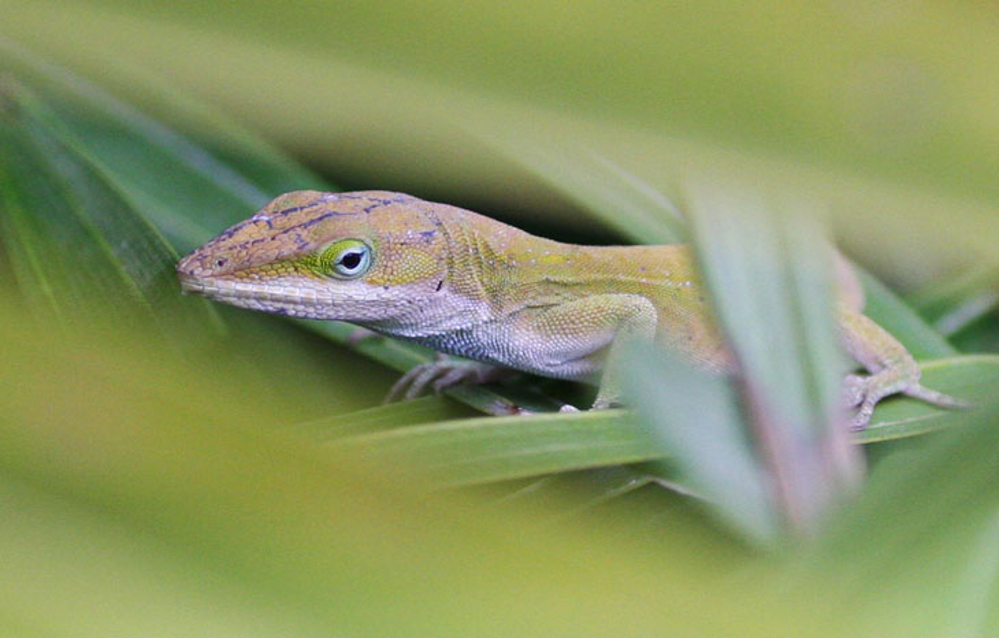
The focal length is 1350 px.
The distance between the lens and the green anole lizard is 10.4 centimetres.
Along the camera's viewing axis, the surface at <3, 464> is 4.2 centimetres out.
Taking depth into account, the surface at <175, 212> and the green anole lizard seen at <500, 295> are 2.5 centimetres apart.
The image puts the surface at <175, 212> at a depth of 9.8 centimetres.
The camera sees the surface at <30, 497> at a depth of 4.2 centimetres.
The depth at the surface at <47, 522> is 4.2 centimetres.
